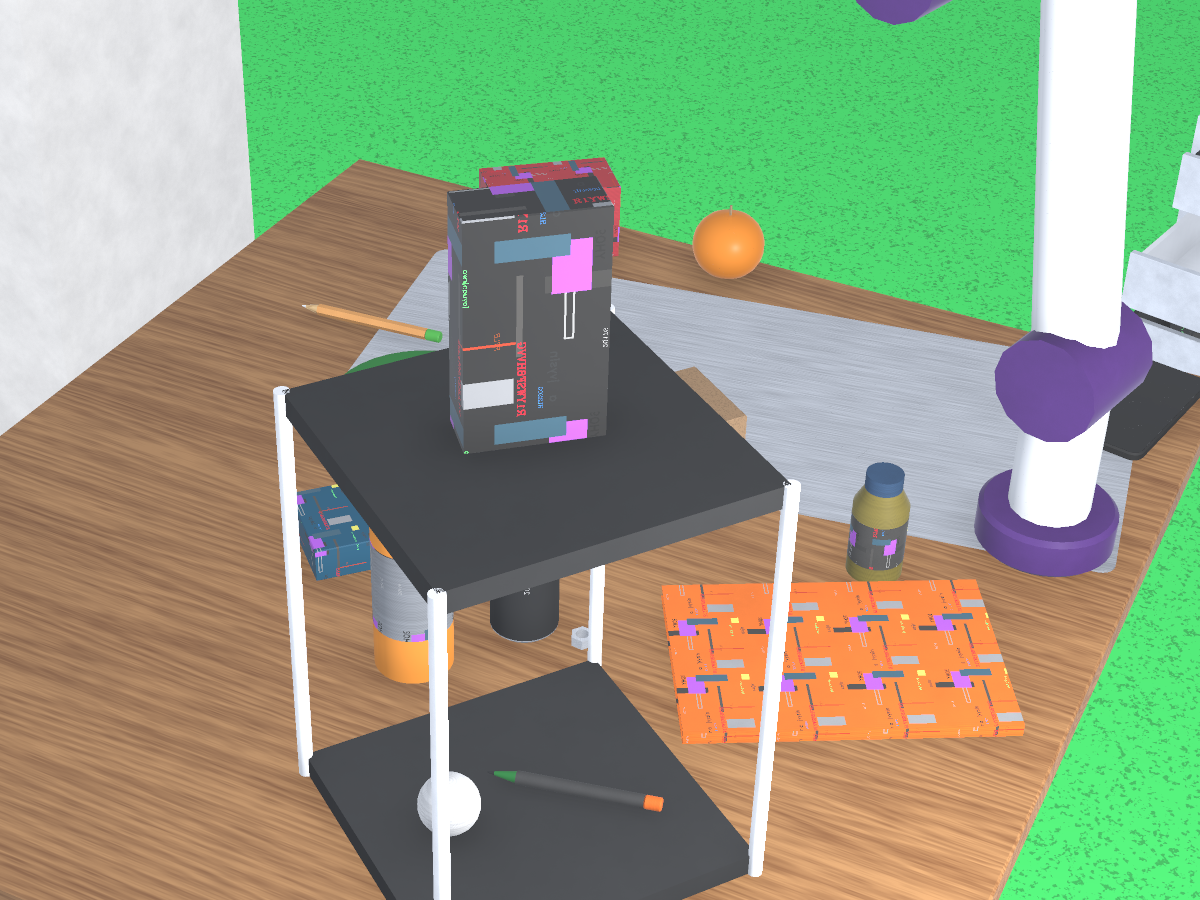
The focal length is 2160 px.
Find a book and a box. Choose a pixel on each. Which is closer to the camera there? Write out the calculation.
Book: at (839, 662), depth ~ 162.0 cm
Box: at (529, 312), depth ~ 124.4 cm
Compare the depths: 124.4 < 162.0
Closer: box
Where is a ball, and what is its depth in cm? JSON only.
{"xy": [459, 800], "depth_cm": 142.6}
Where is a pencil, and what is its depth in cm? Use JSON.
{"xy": [376, 322], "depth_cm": 200.4}
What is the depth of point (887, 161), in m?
4.288
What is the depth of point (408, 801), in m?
1.477
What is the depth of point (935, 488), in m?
1.825
